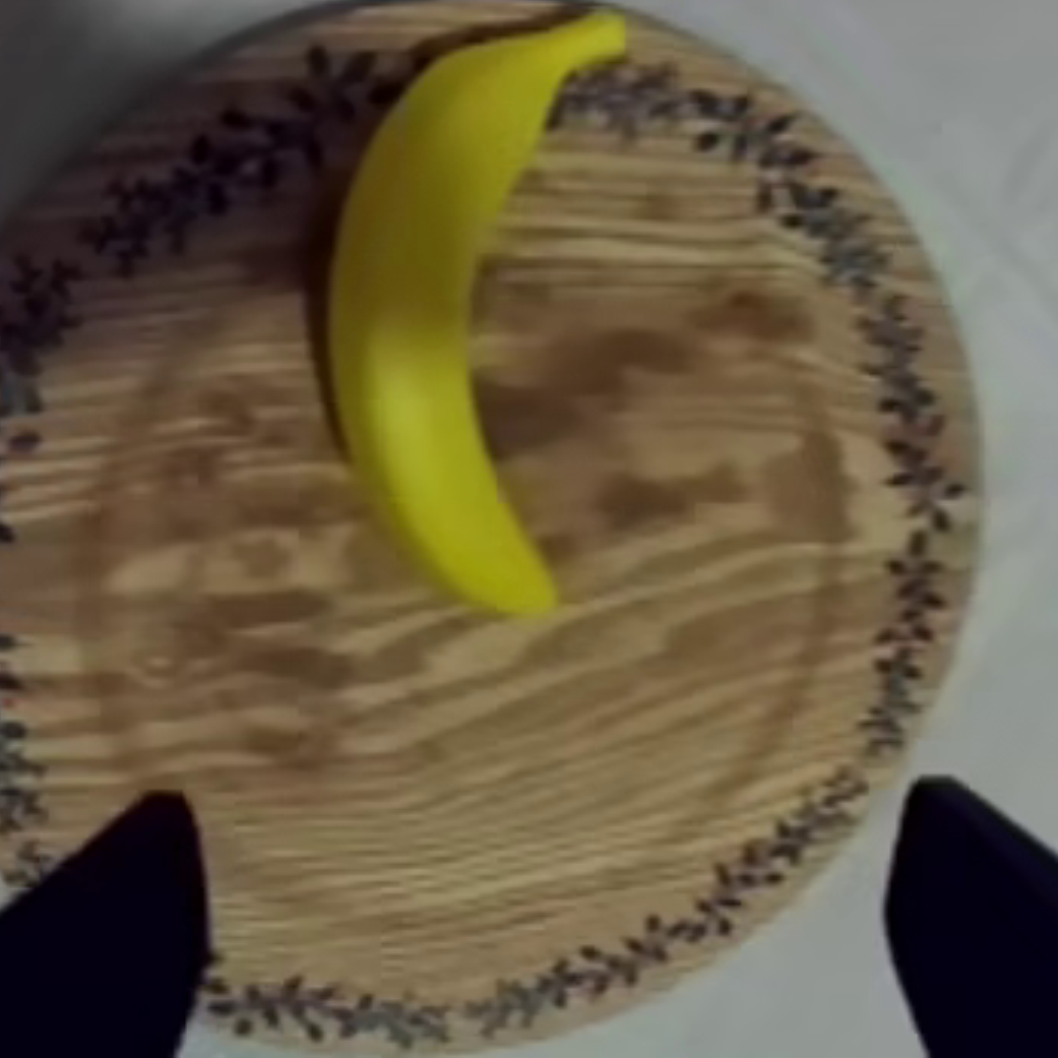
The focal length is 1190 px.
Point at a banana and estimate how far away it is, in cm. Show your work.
Pixel: (416, 339)
Edges: (427, 571), (490, 35)
Apparent size = √((490 − 427)² + (571 − 35)²) = 540 px
Real size ≈ 13.4 cm
Distance = focal length × real size / apparent size = 1190 × 13.4 / 540 = 29.5 cm
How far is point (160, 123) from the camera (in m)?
0.26
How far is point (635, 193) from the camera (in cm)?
30.1
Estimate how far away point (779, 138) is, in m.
0.31
